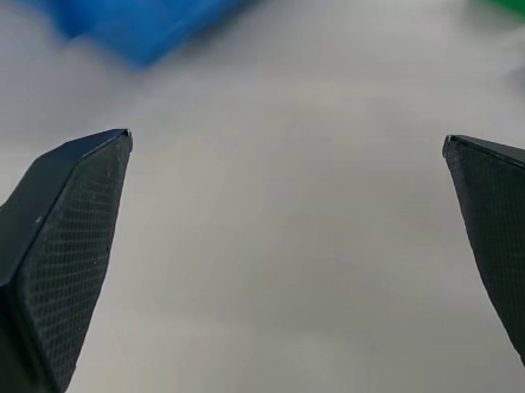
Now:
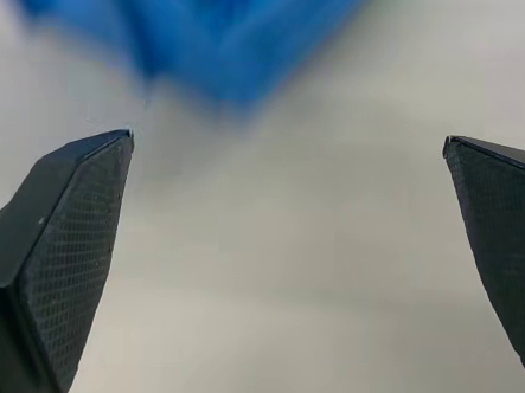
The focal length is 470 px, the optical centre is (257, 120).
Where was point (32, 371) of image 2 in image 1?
on the gripper
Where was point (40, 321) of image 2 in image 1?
on the gripper
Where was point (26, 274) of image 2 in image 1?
on the gripper
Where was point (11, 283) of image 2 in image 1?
on the gripper
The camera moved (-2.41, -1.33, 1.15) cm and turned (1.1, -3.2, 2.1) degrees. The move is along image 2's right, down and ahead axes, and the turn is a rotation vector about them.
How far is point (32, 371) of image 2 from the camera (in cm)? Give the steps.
Match in image 1: it moves with the camera, so can't triangulate
Depth ~ 6.2 cm
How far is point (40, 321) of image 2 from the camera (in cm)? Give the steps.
Match in image 1: it moves with the camera, so can't triangulate
Depth ~ 6.0 cm
